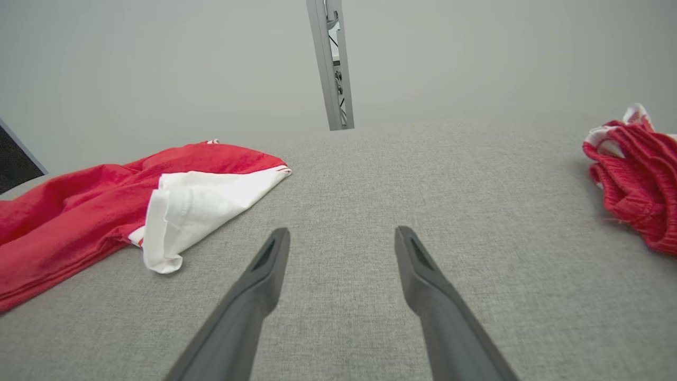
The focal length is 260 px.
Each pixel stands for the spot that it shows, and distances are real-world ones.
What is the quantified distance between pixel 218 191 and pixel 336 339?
160 mm

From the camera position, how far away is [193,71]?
61.3 cm

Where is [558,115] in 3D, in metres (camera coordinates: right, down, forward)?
(0.304, -0.102, 0.346)

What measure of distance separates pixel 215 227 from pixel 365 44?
1.701 feet

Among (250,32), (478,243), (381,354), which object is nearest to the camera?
(381,354)

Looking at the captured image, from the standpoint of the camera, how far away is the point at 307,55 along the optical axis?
0.586 metres

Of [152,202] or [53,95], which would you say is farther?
[53,95]

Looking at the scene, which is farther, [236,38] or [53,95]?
[53,95]

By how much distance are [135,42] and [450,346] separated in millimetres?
802

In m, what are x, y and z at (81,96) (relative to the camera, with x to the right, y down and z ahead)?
(-0.670, -0.244, 0.653)

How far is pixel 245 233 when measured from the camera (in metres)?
0.220

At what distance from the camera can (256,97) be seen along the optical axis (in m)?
0.644

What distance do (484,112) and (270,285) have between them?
0.702 meters

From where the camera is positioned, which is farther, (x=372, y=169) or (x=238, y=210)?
(x=372, y=169)

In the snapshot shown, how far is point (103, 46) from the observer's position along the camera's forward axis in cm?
58.1

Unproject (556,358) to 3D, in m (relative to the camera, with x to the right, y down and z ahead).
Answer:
(0.108, 0.083, 0.122)

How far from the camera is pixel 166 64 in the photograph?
60.5cm

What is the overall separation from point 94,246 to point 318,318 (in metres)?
0.205

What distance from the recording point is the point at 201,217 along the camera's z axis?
0.216 metres

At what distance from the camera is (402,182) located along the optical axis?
24.9cm

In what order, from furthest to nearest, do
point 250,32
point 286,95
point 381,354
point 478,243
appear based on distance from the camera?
1. point 286,95
2. point 250,32
3. point 478,243
4. point 381,354

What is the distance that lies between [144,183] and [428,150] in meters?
0.292

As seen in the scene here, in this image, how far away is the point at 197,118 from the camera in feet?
2.237
